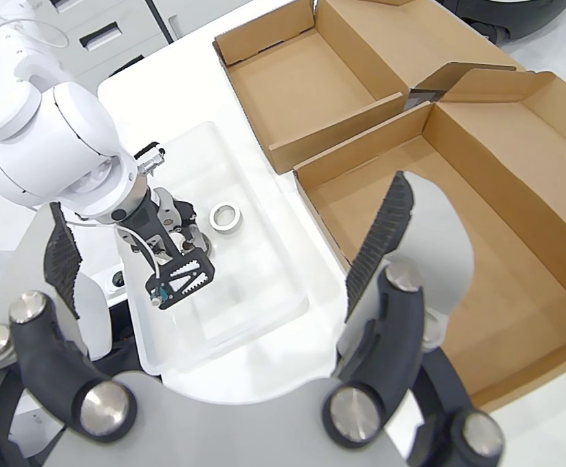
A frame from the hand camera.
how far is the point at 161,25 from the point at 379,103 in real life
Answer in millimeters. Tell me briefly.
roughly 787 millimetres

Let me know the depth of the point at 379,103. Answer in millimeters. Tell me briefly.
Maybe 472 millimetres.

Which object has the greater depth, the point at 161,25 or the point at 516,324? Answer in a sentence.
The point at 161,25 sits farther back.

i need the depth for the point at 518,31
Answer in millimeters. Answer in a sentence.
It's roughly 1302 millimetres from the lens.

